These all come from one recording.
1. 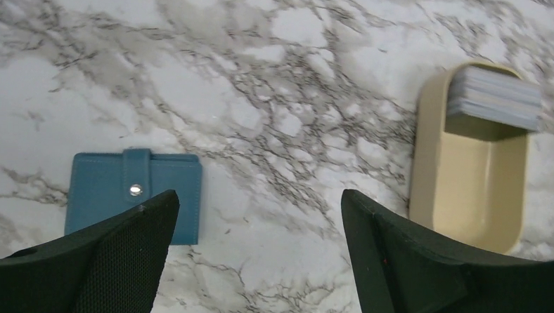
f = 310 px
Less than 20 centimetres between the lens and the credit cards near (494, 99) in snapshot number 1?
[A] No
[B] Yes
[A] No
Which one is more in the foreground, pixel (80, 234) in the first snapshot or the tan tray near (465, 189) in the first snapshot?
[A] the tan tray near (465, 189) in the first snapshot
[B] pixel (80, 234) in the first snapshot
[B] pixel (80, 234) in the first snapshot
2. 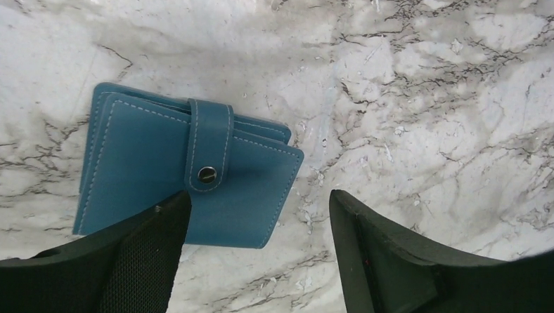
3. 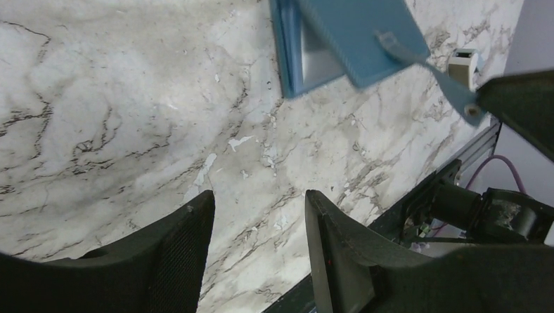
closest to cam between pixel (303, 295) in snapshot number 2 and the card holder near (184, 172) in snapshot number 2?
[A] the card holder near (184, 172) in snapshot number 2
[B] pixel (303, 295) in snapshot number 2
[A] the card holder near (184, 172) in snapshot number 2
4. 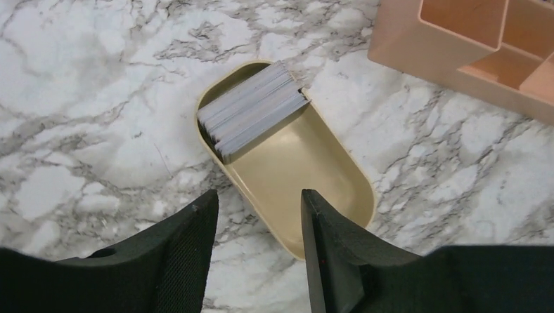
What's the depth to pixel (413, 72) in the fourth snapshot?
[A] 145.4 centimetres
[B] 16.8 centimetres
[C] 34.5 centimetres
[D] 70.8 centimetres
[C] 34.5 centimetres
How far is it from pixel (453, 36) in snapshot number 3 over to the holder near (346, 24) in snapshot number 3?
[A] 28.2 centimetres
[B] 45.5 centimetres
[A] 28.2 centimetres
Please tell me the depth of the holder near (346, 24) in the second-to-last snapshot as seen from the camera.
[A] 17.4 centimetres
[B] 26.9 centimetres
[A] 17.4 centimetres
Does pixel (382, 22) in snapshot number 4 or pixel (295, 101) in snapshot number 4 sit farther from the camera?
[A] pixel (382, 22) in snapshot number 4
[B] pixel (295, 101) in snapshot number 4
[A] pixel (382, 22) in snapshot number 4
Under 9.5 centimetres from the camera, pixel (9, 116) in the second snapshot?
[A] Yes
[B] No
[B] No
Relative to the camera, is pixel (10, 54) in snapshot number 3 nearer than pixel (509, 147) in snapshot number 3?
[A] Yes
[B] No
[A] Yes
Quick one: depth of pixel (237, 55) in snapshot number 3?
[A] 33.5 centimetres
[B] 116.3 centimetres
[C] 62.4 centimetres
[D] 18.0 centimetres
[D] 18.0 centimetres
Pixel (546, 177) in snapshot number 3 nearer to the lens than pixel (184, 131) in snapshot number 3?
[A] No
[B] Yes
[A] No
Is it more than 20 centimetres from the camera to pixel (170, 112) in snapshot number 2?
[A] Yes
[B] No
[B] No
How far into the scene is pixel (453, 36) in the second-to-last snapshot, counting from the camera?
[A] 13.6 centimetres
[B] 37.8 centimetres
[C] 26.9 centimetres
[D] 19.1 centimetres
[B] 37.8 centimetres
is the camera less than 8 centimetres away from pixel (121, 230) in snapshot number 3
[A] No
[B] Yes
[A] No
